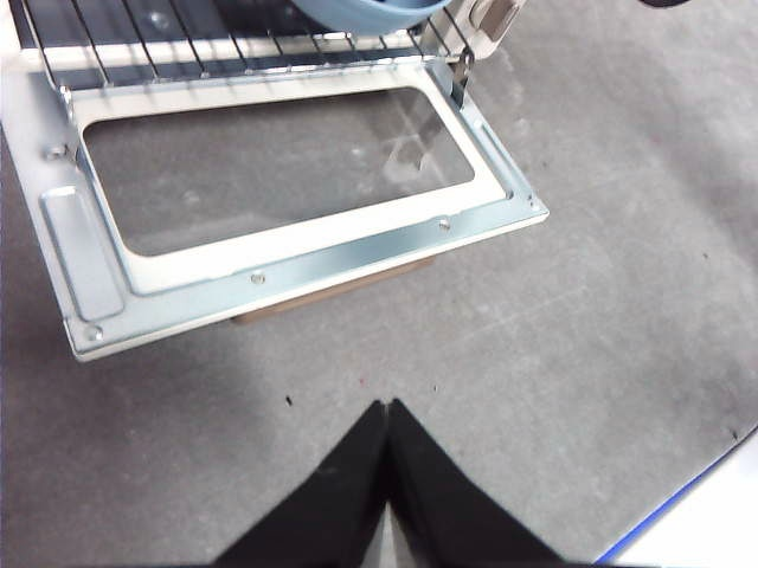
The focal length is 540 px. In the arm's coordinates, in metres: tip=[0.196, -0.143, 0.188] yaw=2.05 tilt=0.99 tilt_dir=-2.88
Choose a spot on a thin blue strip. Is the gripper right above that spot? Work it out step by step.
Thin blue strip: at (653, 517)
Spot straight below the gripper: (280, 538)
Offset right in the picture ~ 0.231 m
Offset up in the picture ~ 0.023 m
Picture right, in the arm's axes = (cos(yaw), sin(yaw)) = (cos(2.05), sin(2.05)) = (-0.461, 0.887)
Picture up, in the arm's axes = (-sin(yaw), cos(yaw)) = (-0.887, -0.461)
Move = offset right * picture right + offset up * picture up = 0.231 * (-0.461, 0.887) + 0.023 * (-0.887, -0.461) = (-0.127, 0.194) m
Goal = tip + move = (0.196, -0.143) + (-0.127, 0.194) = (0.069, 0.051) m
Distance to move = sqrt((-0.127)**2 + 0.194**2) = 0.232 m
Lined up (within 0.02 m)? 0.232 >= 0.02, so no
